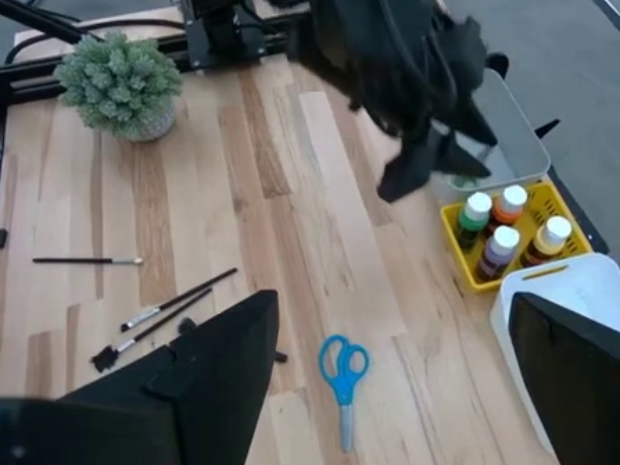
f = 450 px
The grey tray at <516, 131> lies at roughly 596 mm from the camera.
Of the point at <67, 47> and the point at <93, 351>, the more remote from the camera is the point at <67, 47>.
From the lens, the point at <131, 82> is about 606 mm away.
From where the picture was taken, the point at <236, 153> is about 687 mm away.
